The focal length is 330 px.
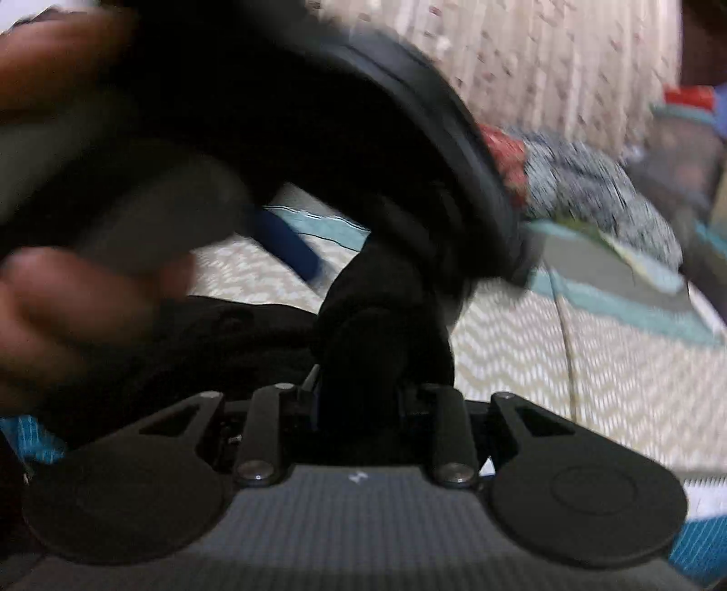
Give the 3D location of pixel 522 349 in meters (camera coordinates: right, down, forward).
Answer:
(0.179, 0.065, 0.335)

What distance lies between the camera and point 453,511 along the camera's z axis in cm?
4.5

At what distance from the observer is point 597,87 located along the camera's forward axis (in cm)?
92.4

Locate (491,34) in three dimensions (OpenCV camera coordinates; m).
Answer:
(0.517, -0.982, 0.956)

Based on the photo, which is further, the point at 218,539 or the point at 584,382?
the point at 584,382

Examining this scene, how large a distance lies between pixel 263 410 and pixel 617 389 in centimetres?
37.9

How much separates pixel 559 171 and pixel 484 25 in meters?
0.770

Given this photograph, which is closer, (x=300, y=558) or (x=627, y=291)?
(x=300, y=558)

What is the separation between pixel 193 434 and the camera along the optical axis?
6.3cm

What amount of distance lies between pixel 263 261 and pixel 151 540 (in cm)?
44.2

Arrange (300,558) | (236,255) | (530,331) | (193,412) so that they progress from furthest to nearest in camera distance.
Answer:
(236,255) → (530,331) → (193,412) → (300,558)

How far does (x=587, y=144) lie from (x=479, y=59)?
1.855ft

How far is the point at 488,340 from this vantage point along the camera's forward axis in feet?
1.149

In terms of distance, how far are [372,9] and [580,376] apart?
139.5 cm

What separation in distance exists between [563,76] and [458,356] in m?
1.315

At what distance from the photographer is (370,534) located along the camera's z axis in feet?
0.134

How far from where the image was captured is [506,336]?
356mm

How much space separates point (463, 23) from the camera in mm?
958

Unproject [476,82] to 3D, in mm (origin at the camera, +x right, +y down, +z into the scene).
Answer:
(464, -805, 1085)

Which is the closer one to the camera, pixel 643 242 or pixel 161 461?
pixel 161 461

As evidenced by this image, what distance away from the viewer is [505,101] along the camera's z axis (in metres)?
1.097

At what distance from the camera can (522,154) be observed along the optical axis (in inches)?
27.19

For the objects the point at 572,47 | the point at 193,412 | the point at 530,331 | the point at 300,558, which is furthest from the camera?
the point at 572,47
